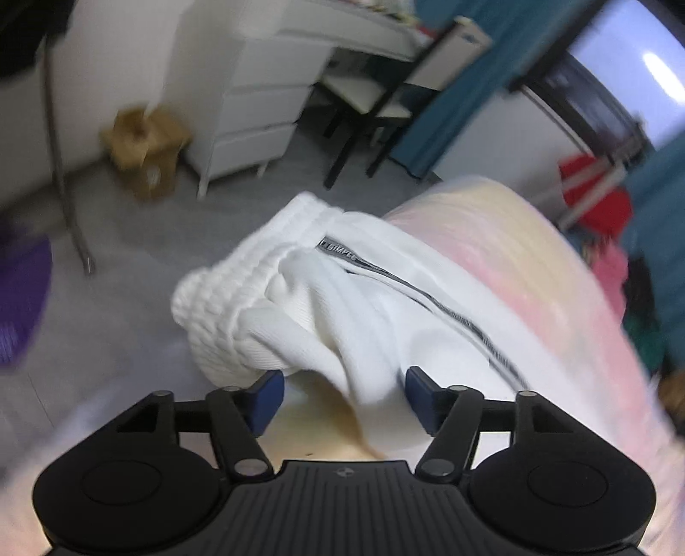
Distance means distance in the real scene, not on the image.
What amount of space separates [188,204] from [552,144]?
179.1 centimetres

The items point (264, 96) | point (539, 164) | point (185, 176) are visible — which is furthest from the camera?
point (539, 164)

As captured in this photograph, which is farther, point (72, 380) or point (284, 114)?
point (284, 114)

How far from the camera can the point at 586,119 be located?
1.18 metres

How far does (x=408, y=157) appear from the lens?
71.40 inches

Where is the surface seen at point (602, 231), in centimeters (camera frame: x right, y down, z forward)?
(118.6, -29.6, 109.9)

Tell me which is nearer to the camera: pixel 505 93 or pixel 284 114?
pixel 284 114

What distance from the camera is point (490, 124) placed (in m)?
1.51

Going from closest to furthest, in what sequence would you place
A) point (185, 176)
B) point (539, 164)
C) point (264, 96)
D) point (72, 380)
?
point (72, 380), point (264, 96), point (185, 176), point (539, 164)

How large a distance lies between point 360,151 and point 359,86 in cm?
51.0

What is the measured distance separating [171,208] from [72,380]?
2.289 feet

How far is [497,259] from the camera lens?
0.43 meters

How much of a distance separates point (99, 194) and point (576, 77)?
234.5cm

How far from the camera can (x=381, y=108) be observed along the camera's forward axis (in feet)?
3.65

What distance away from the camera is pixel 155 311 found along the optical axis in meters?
0.86

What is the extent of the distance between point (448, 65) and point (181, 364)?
141.8cm

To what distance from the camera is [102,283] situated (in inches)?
31.95

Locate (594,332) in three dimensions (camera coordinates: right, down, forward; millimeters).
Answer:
(503, 72, 499)

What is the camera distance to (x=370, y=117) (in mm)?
1155

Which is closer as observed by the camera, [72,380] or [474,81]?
[72,380]

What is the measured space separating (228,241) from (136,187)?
1.384 ft

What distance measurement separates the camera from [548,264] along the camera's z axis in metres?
0.51

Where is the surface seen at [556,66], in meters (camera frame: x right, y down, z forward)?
(1.171, -1.251, 1.127)
